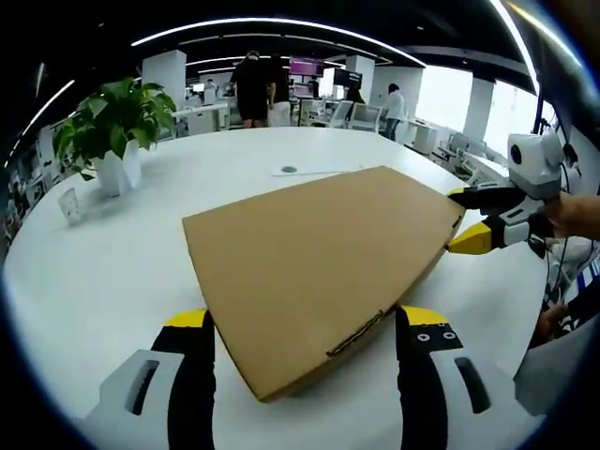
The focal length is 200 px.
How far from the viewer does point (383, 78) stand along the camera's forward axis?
4.935 meters

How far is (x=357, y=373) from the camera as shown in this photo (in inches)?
5.50

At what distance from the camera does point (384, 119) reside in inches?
123.11

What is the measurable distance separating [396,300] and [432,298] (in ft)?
0.522

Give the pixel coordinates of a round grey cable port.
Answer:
(289, 171)

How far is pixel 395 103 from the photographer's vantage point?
112.02 inches

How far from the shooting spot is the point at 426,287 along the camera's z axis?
8.72 inches

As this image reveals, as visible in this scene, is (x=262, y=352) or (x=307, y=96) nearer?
(x=262, y=352)

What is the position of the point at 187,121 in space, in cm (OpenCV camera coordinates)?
(-174.9, -149.4, 223.5)

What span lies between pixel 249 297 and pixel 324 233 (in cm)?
7.3

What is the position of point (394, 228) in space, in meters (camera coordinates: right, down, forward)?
(0.075, 0.004, 0.159)

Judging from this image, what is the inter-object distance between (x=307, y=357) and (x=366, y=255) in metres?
0.080

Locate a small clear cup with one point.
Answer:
(68, 203)

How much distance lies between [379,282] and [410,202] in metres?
0.121

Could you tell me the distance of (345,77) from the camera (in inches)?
116.06

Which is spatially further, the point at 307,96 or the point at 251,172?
the point at 307,96

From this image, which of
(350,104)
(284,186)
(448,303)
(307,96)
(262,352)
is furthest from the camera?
(307,96)

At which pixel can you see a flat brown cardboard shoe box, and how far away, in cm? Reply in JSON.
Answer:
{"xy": [319, 267], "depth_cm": 12.1}

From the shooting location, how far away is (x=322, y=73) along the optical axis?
2.706 meters

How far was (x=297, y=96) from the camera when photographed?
2892 mm

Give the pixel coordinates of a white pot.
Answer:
(118, 174)
